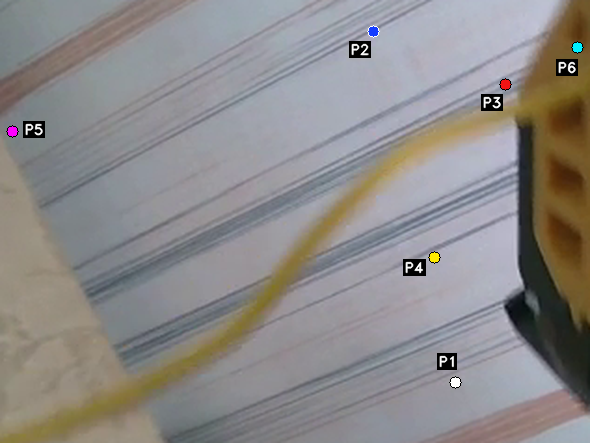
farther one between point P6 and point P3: point P3
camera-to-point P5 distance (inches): 30.3
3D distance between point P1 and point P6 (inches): 25.7
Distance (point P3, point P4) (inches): 6.9
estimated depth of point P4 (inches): 27.4
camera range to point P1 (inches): 28.1
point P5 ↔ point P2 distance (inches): 15.3
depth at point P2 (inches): 26.4
